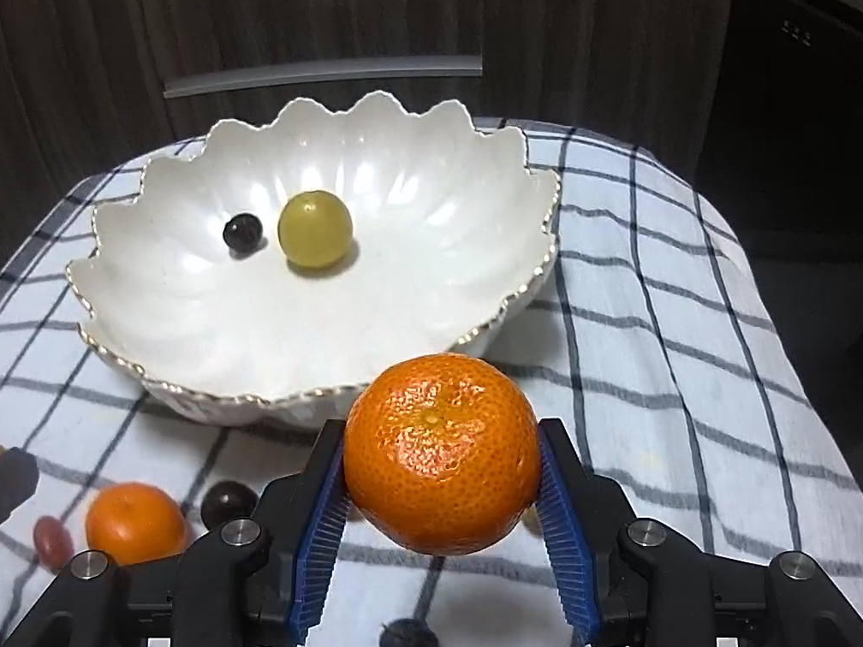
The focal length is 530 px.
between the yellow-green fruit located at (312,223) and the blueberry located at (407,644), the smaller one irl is the blueberry.
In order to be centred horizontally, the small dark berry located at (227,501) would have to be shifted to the right.
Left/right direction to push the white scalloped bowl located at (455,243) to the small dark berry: left.
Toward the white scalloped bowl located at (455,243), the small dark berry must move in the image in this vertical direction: up.
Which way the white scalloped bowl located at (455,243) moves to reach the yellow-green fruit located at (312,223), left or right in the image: left.
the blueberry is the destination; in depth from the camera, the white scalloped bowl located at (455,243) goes closer
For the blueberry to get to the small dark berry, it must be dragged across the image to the left.
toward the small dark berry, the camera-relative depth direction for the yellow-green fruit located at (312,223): closer
